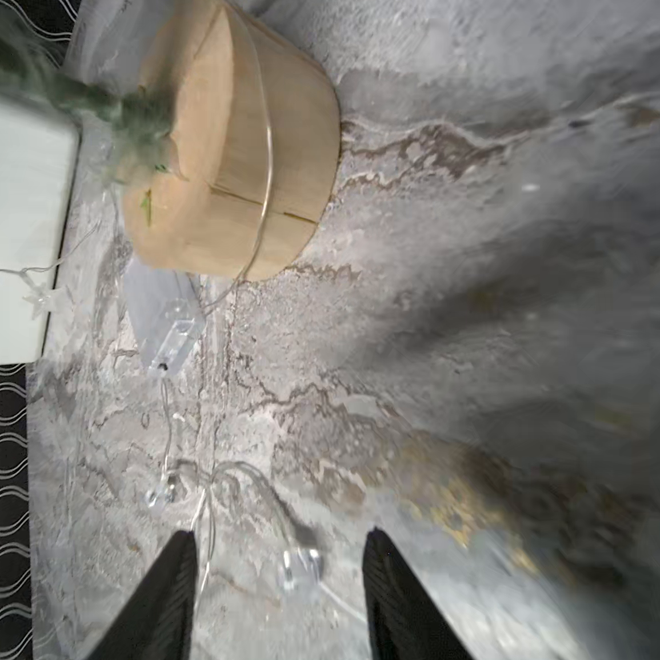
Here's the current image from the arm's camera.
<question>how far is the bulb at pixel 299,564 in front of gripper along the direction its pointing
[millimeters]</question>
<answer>~40 millimeters</answer>
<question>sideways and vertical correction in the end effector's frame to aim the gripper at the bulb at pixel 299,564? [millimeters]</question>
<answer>right 5 millimeters, down 62 millimeters</answer>
